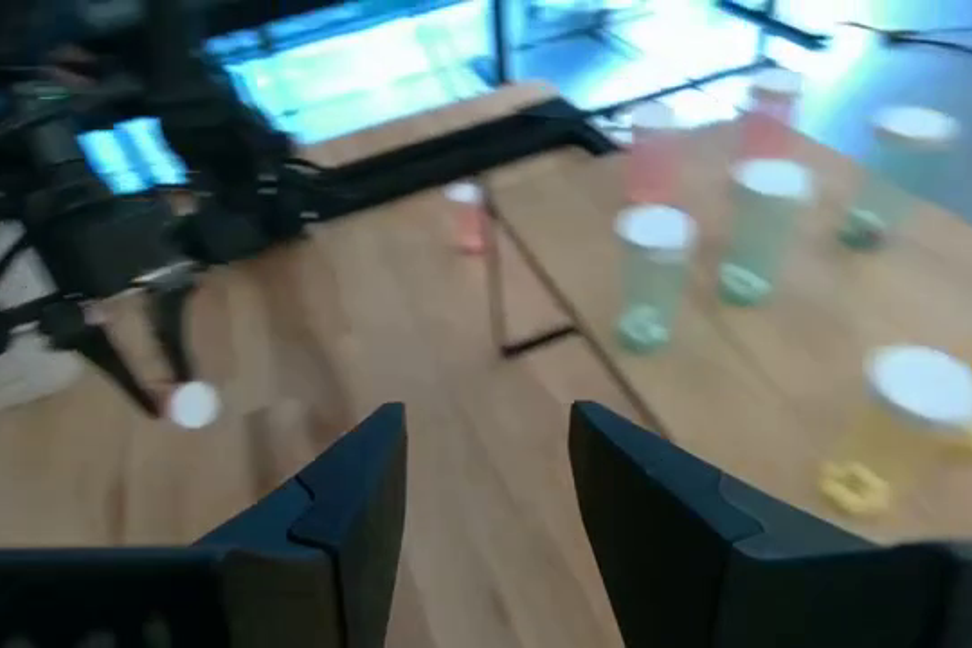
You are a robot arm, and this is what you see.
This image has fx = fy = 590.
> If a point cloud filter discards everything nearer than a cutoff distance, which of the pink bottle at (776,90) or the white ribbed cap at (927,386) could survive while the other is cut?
the pink bottle
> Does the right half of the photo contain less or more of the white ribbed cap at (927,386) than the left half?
more
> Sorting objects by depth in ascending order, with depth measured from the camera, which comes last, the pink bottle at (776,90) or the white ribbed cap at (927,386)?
the pink bottle
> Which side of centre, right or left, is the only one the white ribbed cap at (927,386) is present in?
right
